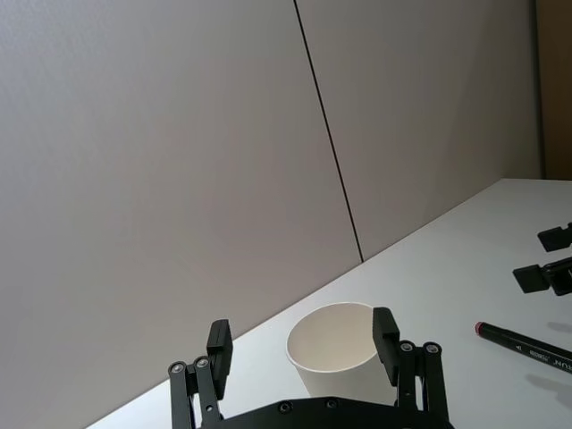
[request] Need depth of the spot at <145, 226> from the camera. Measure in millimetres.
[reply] About 441mm from the camera.
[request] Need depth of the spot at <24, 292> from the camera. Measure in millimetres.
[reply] About 382mm from the camera.
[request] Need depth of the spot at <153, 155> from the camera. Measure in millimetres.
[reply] About 436mm from the camera.
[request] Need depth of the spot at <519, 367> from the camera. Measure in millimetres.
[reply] About 354mm from the camera.
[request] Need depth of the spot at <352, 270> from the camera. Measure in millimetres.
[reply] About 607mm from the camera.
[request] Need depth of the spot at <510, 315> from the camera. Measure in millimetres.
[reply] About 421mm from the camera.
